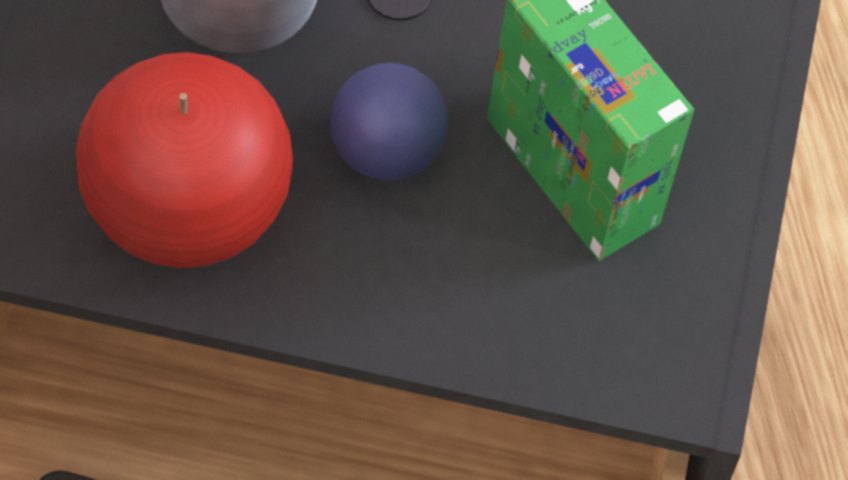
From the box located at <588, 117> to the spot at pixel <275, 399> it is 8.1 in.
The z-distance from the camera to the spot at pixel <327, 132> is 41.8 in.
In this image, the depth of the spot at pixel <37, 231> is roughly 40.7 in.
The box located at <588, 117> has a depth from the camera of 38.7 in.
